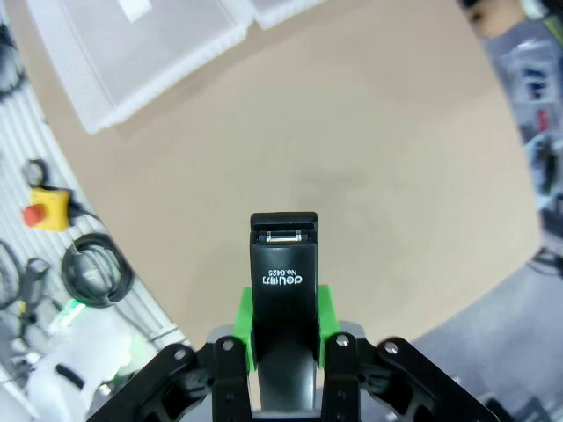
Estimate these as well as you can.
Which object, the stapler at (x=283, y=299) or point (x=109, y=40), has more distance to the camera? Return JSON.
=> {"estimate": "point (x=109, y=40)"}
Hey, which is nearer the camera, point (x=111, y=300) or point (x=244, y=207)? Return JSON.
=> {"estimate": "point (x=244, y=207)"}
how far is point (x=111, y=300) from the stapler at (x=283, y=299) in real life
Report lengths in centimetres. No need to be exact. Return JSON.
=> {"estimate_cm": 53}
